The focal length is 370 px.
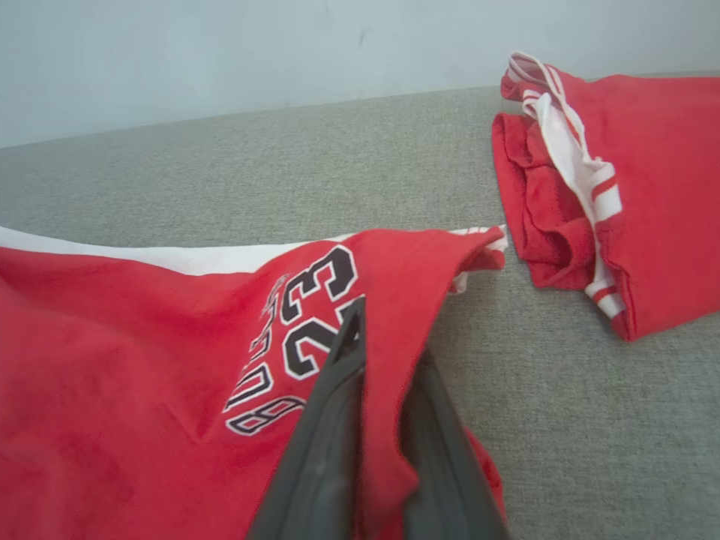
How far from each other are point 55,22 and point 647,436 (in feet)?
2.12

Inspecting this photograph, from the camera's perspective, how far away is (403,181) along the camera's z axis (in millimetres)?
212

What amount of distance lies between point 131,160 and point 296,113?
126 millimetres

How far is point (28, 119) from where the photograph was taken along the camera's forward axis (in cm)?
54.6

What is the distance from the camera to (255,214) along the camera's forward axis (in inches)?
8.42

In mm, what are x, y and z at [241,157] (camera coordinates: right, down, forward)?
(-80, -76, 257)

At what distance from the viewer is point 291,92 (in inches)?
17.91

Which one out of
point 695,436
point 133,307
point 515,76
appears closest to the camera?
point 695,436

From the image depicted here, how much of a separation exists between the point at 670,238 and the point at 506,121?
0.382 feet

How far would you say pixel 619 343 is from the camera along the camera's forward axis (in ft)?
0.44

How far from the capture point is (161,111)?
0.50m

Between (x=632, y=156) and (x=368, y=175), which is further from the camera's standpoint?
(x=368, y=175)

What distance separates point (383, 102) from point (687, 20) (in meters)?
0.33

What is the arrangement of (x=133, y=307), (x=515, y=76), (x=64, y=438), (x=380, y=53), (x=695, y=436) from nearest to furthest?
(x=695, y=436), (x=64, y=438), (x=133, y=307), (x=515, y=76), (x=380, y=53)

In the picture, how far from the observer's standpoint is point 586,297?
5.82 inches

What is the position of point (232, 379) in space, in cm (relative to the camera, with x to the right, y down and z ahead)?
(-4.9, 4.2, 14.6)

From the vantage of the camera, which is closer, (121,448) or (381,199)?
(121,448)

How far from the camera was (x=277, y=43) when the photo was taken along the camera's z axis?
1.356ft

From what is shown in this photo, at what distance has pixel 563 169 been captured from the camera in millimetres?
159

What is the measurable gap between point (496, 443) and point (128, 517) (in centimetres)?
12.5

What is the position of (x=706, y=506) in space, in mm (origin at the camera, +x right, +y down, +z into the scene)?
(109, 75, 103)

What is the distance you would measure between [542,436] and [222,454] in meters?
0.11

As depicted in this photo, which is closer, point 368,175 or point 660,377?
point 660,377
